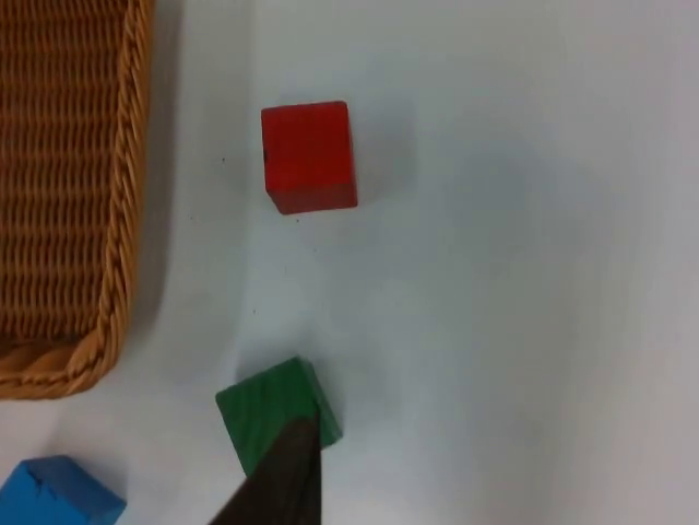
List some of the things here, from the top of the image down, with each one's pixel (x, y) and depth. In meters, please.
- brown wicker basket: [74, 78]; 0.432 m
- red cube: [309, 166]; 0.366 m
- green cube: [255, 410]; 0.345 m
- blue cube: [54, 490]; 0.346 m

